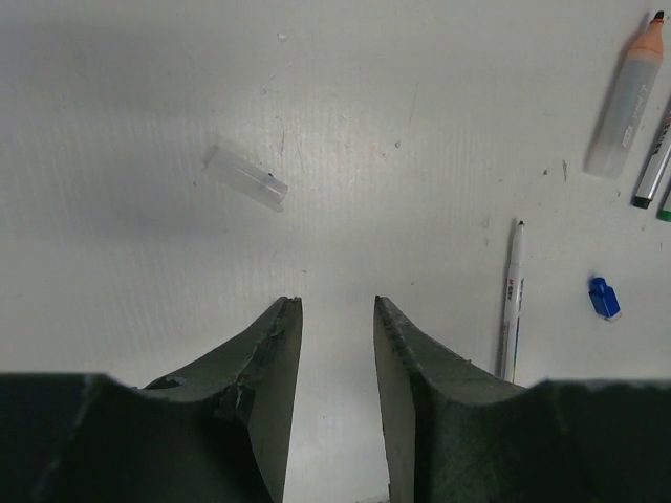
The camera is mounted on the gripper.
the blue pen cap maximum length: 37mm.
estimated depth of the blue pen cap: 307mm.
